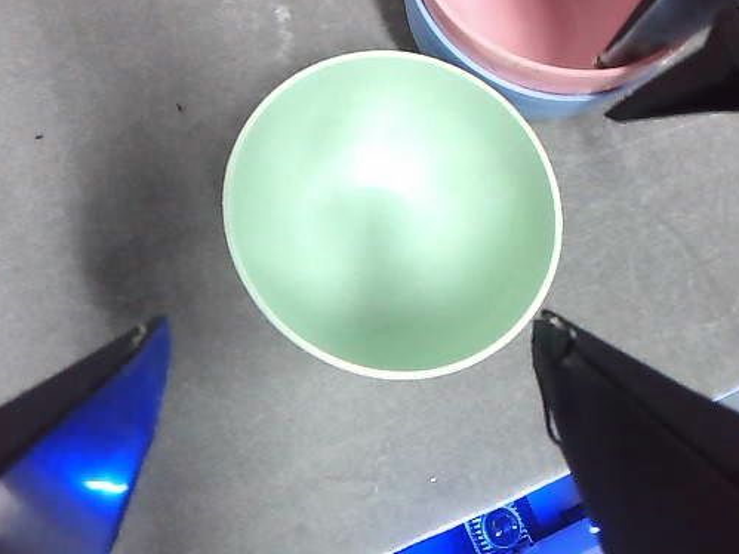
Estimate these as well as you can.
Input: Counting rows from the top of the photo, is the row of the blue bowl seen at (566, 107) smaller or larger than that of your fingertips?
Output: Smaller
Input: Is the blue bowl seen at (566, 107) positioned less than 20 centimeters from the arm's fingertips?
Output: No
